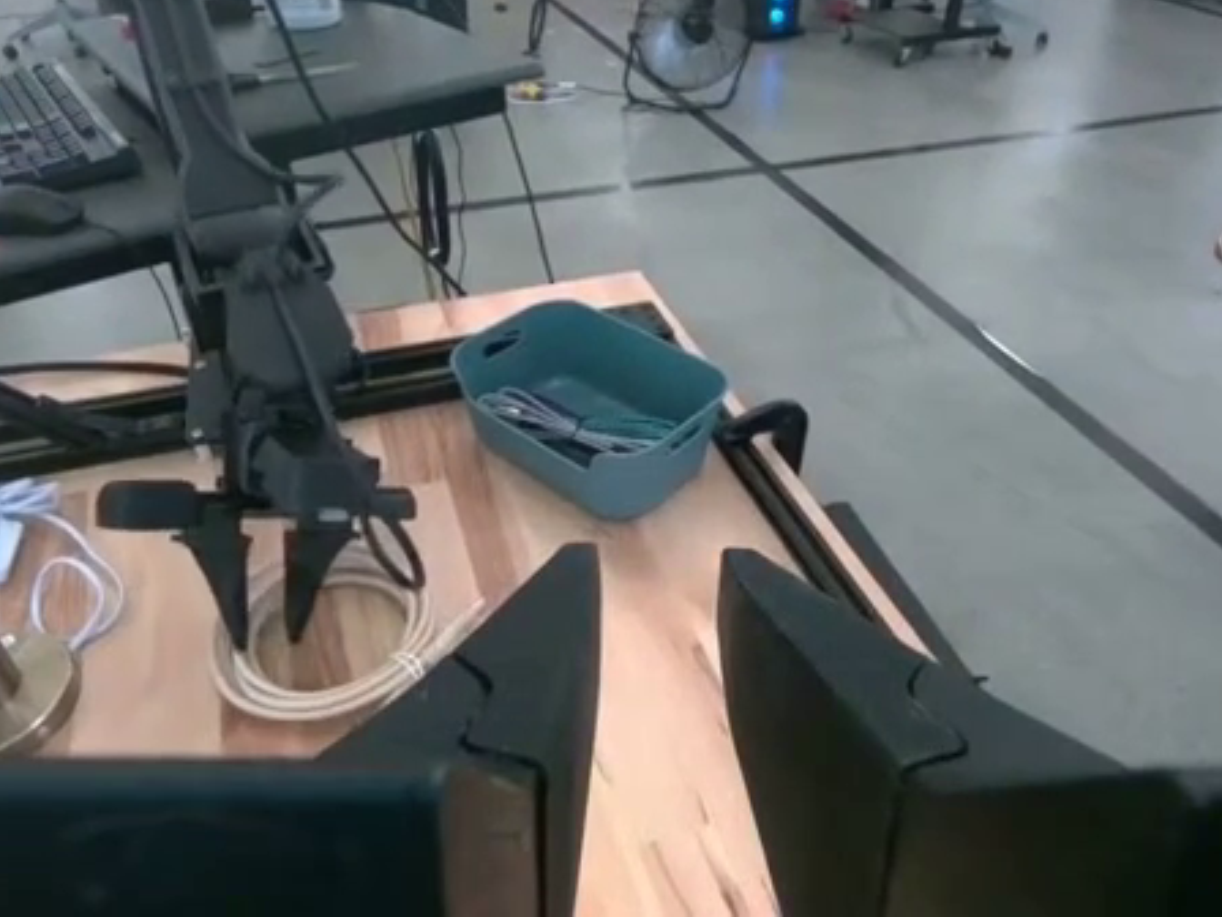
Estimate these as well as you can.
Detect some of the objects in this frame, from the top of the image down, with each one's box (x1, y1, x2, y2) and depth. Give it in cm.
- teal plastic bin: [453, 300, 726, 521]; 78.9 cm
- white power cord: [477, 388, 679, 456]; 73.9 cm

